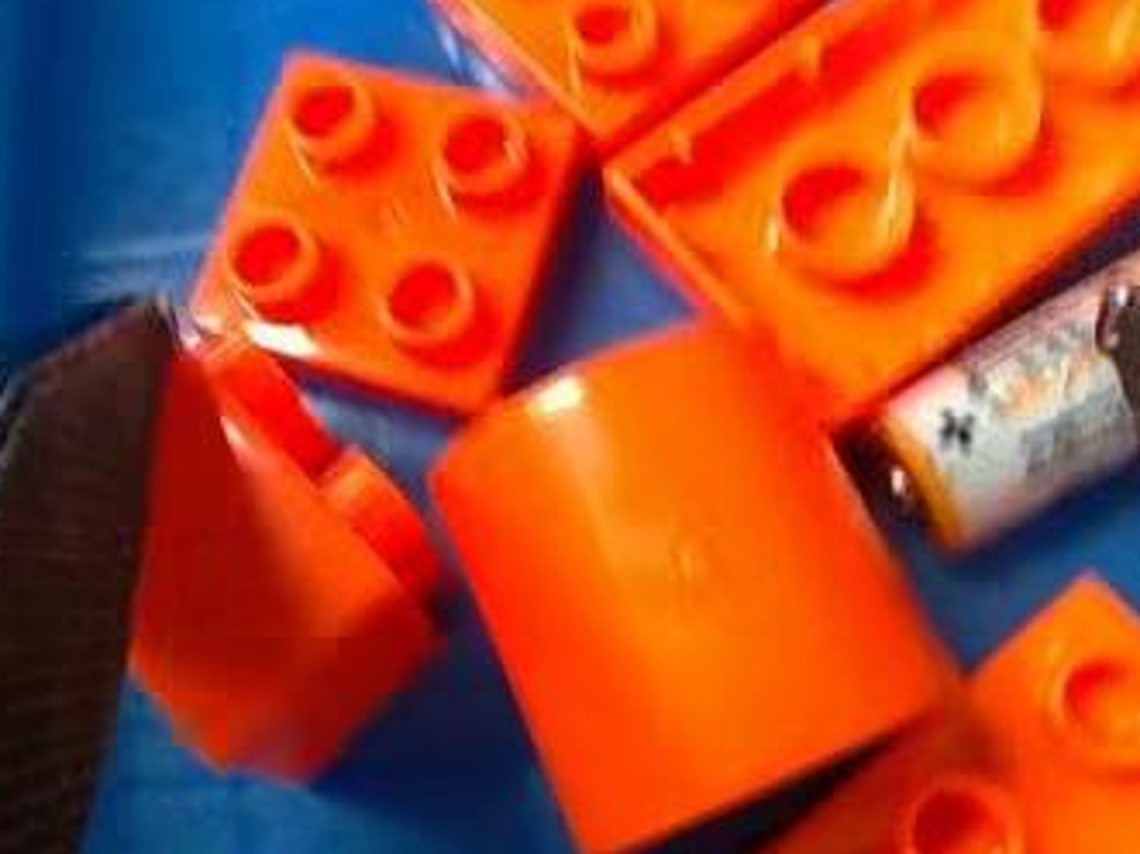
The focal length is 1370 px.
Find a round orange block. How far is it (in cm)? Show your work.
Pixel: (693, 583)
Edges: (578, 366), (777, 786)
Apparent span = sqrt((777 - 578)**2 + (786 - 366)**2) = 465 px
Real span ~ 3.2 cm
Depth = focal length * real span / apparent span = 1370 * 3.2 / 465 = 9.4 cm
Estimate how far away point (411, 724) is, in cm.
11.8
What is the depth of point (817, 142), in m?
0.127
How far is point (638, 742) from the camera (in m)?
0.094
